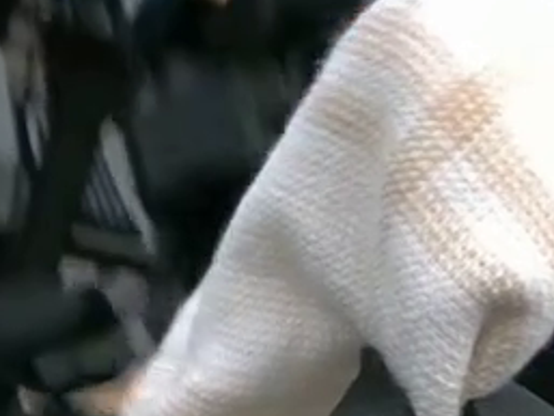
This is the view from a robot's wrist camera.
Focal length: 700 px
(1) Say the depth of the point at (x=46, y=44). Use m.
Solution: Around 0.577m.
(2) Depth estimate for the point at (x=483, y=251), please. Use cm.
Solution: Around 8.5cm.
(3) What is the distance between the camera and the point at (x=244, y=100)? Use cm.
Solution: Around 28.0cm.
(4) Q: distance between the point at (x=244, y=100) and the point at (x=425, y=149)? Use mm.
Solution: Around 195mm.
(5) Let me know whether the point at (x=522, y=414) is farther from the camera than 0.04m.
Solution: Yep.
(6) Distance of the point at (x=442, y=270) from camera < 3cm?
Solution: Nope.
